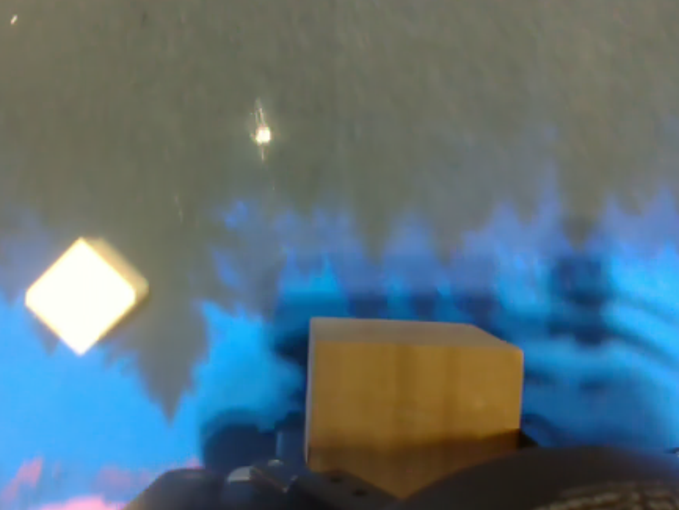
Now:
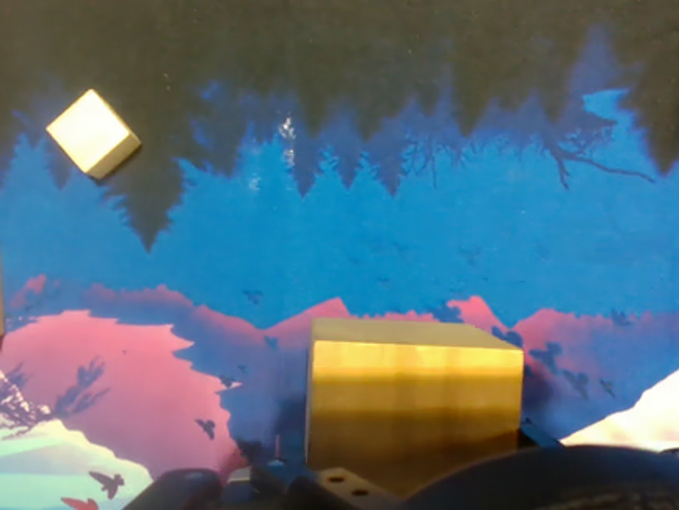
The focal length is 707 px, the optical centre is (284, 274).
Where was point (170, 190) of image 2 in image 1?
[192, 344]
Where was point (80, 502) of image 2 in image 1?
out of view
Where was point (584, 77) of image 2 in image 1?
out of view
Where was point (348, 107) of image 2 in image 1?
[417, 222]
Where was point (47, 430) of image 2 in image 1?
out of view
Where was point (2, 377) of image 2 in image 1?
out of view
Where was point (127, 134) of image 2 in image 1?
[134, 294]
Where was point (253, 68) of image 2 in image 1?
[290, 179]
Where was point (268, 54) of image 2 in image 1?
[309, 159]
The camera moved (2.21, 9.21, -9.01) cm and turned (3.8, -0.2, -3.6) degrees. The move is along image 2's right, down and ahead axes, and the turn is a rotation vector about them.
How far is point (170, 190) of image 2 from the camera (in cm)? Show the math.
Match in image 1: (192, 344)
Lens distortion: small
Corrected for the turn = (192, 344) rotated by (-3.8, 0.2, 3.6) degrees = (188, 386)
Parallax in y = 386 - 190 = 196 px
Pixels from centre = 386 - 274 = 112 px
Depth = (focal length * move down - pixels from centre * move ahead) / parallax = (707 * 9.21 - 112 * (-9.01)) / 196 = (6511.47 - (-1009.12)) / 196 = 7520.59 / 196 = 38.4 cm
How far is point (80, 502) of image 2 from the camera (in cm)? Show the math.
Match in image 1: out of view, so can't triangulate
Depth ≈ 38.6 cm
